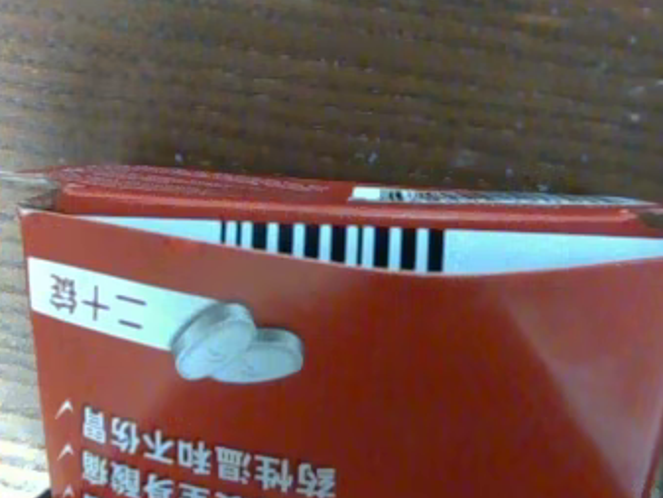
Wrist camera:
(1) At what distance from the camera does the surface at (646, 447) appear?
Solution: 6.4 cm
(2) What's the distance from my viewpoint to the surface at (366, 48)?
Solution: 8.5 cm
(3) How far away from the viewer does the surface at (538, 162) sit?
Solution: 8.7 cm
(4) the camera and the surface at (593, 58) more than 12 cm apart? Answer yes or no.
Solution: no
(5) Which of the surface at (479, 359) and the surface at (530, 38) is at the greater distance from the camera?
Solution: the surface at (530, 38)
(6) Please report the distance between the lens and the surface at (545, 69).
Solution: 8.4 cm
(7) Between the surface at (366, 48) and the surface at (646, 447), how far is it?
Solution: 5.8 cm
